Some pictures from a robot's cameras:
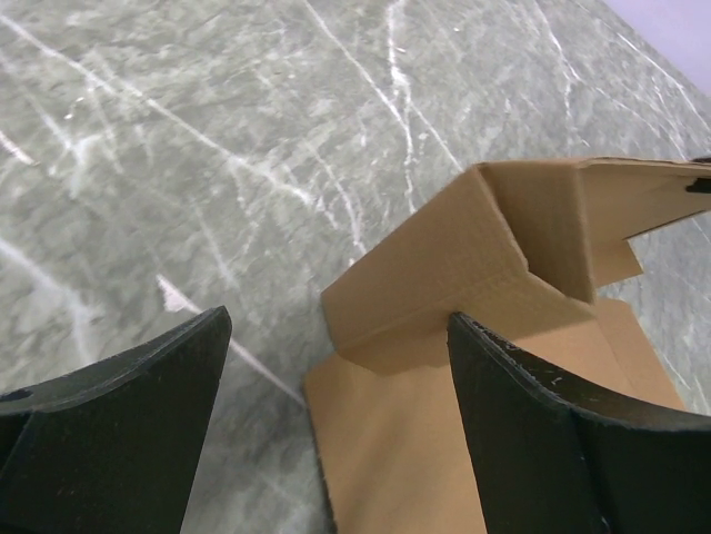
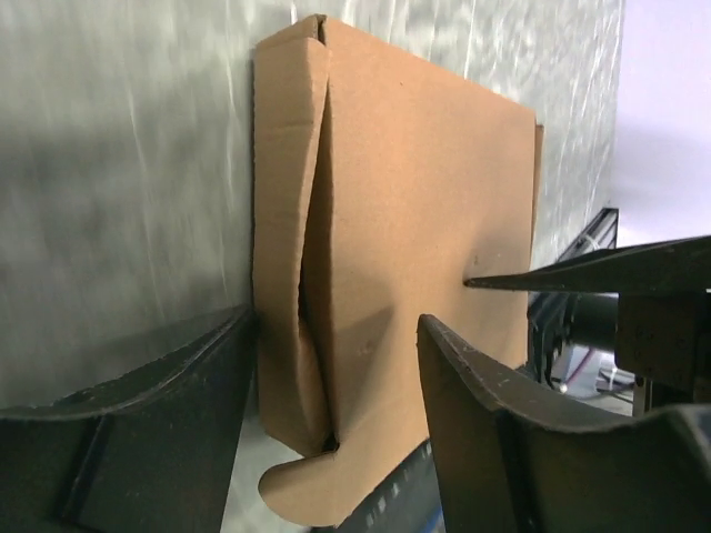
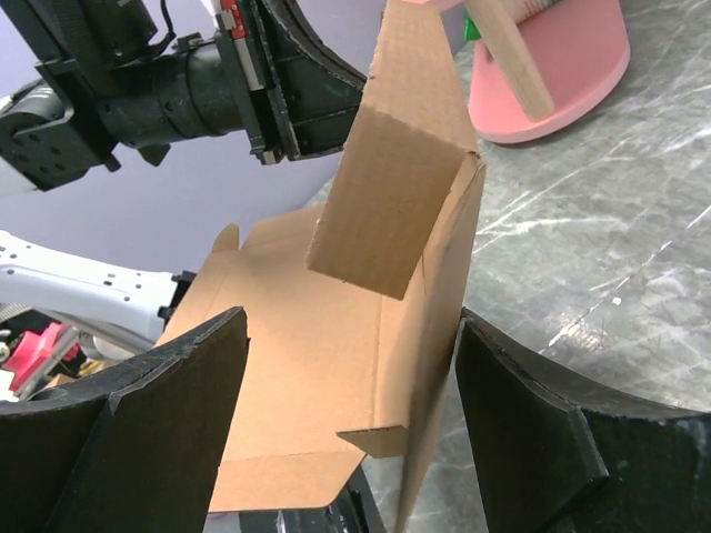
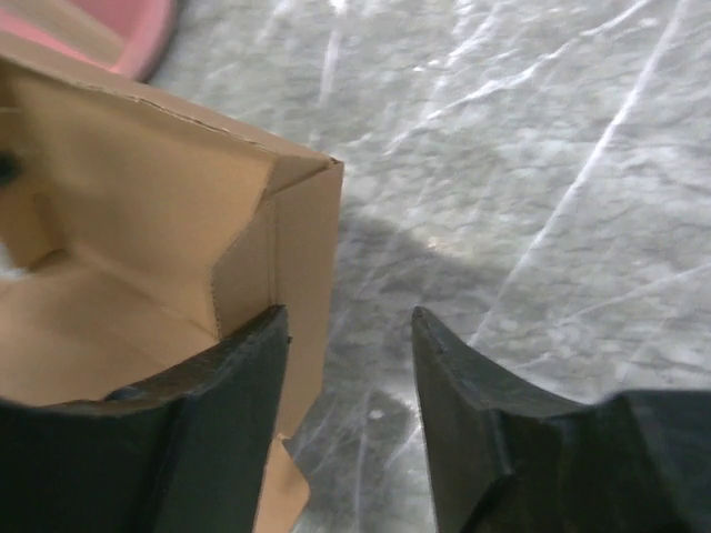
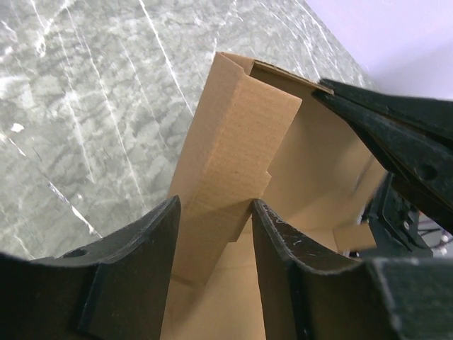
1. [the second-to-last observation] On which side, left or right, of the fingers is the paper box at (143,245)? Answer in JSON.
{"answer": "left"}
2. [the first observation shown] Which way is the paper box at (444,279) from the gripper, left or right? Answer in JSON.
{"answer": "right"}
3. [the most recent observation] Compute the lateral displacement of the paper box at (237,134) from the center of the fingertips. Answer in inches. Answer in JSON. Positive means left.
{"left_in": -0.4}
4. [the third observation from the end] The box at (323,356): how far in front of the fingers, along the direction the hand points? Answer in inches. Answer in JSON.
{"answer_in": 1.1}
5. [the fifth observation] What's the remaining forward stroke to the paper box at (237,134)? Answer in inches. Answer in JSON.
{"answer_in": 0.5}
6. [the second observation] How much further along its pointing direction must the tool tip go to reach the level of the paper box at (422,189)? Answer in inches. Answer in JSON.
{"answer_in": 2.1}
